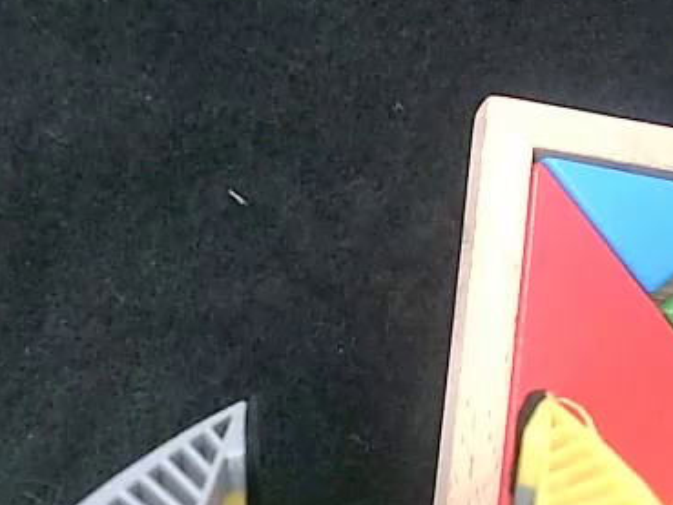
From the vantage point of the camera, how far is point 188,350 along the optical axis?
15.7 centimetres

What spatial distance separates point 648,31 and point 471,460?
10.5 cm

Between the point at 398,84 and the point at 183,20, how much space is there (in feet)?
0.15

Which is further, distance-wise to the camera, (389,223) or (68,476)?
(389,223)

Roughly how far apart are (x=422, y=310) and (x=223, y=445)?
0.196ft

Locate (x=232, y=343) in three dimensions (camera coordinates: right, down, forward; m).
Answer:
(-0.020, 0.018, 0.159)

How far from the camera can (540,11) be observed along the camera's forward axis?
188 millimetres

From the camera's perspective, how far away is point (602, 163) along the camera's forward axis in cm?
17.2

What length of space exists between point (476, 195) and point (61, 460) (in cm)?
9.5

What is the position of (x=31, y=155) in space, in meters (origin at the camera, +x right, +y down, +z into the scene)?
(-0.060, -0.019, 0.163)

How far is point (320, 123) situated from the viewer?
0.570 ft

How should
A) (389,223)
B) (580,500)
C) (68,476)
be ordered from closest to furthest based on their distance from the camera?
(580,500) → (68,476) → (389,223)

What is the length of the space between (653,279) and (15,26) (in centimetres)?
13.7

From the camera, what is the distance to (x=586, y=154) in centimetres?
17.1

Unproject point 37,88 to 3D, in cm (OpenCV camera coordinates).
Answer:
(-6.0, -3.3, 16.7)

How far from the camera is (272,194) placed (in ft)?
0.55

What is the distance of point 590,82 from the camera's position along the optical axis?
0.18m

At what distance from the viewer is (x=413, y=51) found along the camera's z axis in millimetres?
181

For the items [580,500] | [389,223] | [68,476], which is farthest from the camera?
[389,223]

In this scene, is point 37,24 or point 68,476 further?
point 37,24

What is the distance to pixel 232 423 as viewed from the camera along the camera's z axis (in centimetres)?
12.5

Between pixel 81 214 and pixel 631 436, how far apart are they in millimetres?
111

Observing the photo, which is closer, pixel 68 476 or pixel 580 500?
pixel 580 500
